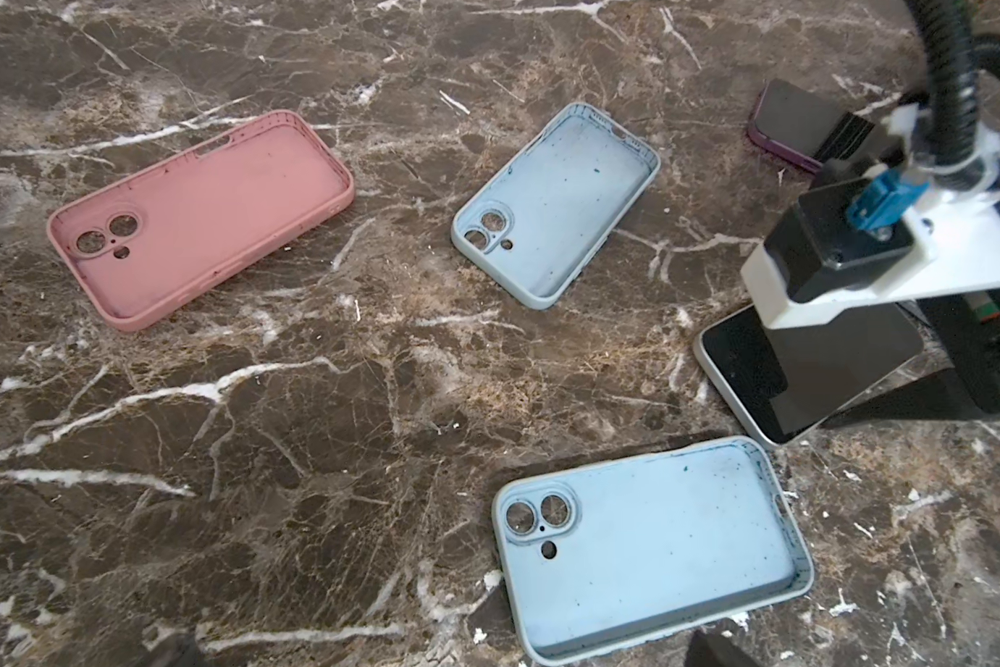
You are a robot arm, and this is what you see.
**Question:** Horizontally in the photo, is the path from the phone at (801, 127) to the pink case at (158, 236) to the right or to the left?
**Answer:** left

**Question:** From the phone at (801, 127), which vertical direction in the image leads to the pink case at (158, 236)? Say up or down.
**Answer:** down

